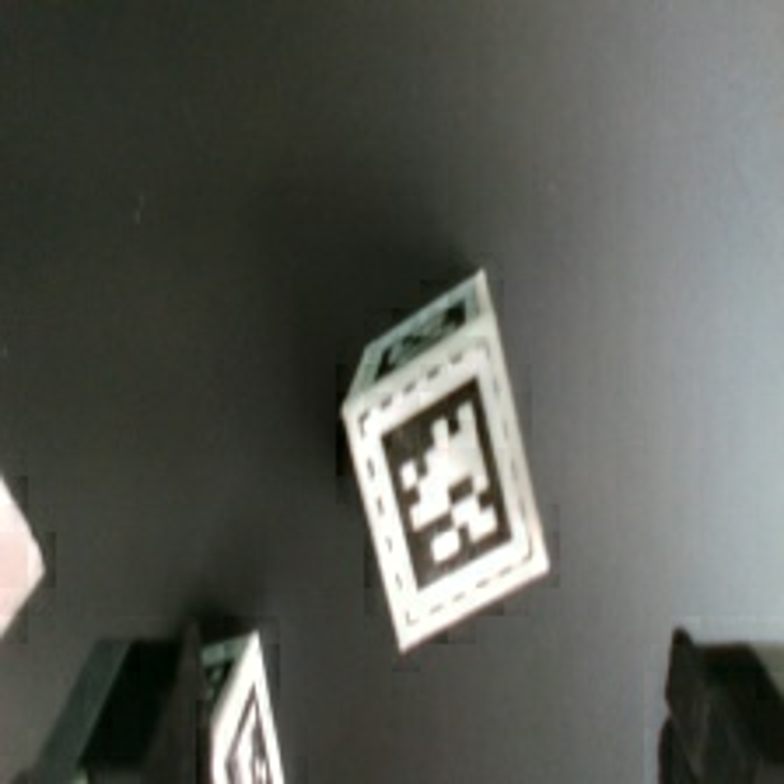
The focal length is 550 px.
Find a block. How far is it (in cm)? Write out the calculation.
Pixel: (428, 411)
Edge pixels: (357, 481), (521, 443)
Apparent size = √((521 − 357)² + (481 − 443)²) = 168 px
Real size ≈ 3.1 cm
Depth = focal length × real size / apparent size = 550 × 3.1 / 168 = 10.1 cm
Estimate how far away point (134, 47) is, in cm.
12.9
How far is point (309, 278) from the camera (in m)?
0.133
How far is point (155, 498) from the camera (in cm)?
14.5
